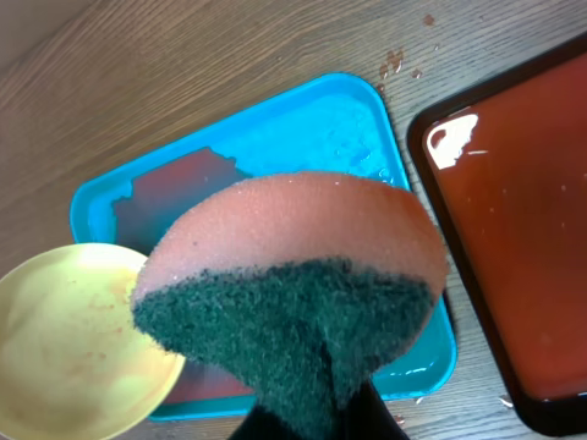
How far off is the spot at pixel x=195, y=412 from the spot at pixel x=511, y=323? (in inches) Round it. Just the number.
15
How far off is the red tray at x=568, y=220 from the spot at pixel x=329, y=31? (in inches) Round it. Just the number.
10
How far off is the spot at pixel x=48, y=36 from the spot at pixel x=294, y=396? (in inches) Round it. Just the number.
24
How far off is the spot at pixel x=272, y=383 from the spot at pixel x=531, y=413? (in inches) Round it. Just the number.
14
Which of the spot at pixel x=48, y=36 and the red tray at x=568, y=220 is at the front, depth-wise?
red tray at x=568, y=220
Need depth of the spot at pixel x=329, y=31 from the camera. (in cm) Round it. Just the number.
36
